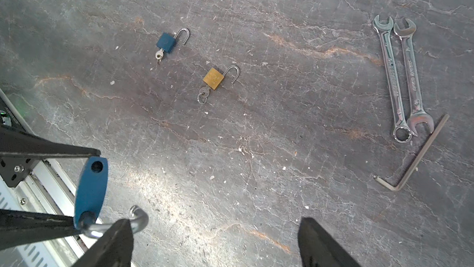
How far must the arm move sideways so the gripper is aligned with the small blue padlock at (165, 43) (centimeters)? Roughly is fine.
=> 8 to the left
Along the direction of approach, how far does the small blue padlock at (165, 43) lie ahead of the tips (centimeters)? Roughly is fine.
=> 30
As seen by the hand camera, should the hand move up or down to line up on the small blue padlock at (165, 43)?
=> up
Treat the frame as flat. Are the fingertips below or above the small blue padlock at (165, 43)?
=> below
